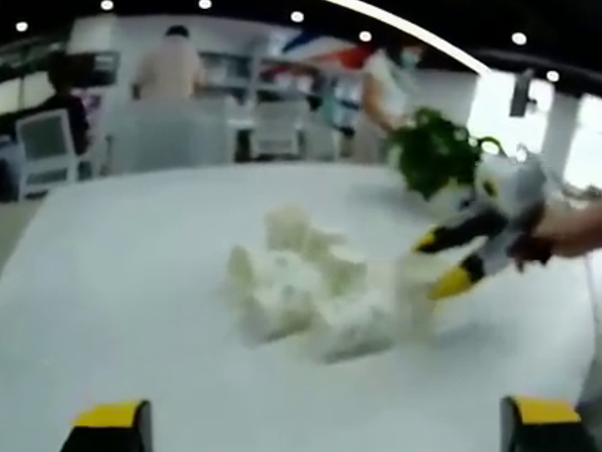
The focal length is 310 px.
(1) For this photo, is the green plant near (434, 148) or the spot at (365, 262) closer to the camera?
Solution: spot at (365, 262)
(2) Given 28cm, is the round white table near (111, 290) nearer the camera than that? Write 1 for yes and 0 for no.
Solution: 0
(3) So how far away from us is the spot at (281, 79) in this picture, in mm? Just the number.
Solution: 4839
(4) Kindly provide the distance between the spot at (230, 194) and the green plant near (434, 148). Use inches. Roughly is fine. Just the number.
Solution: 22
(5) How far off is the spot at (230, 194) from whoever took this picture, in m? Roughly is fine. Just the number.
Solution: 0.84
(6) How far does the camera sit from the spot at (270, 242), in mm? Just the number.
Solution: 473
